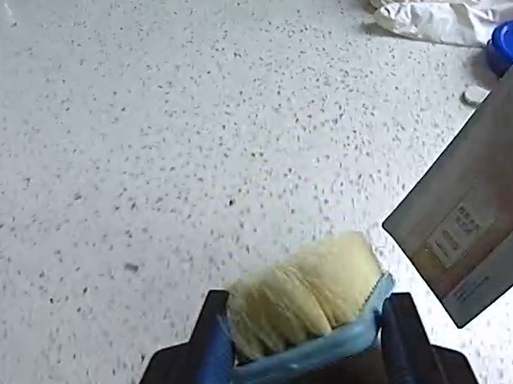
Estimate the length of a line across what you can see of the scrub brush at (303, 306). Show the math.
Actual size ≈ 2.7 cm
Edges: (285, 258), (325, 364)
Size in the image = sqrt((325 - 285)^2 + (364 - 258)^2) = 113 px
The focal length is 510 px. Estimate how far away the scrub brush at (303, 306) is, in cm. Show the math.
Distance from the camera = focal length * actual size / size in the image = 510 * 2.7 / 113 = 12.2 cm
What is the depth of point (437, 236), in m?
0.185
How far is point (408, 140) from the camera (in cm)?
25.8
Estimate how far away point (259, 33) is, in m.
0.303
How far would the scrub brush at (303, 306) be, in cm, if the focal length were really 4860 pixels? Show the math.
Distance from the camera = focal length * actual size / size in the image = 4860 * 2.7 / 113 = 116.1 cm
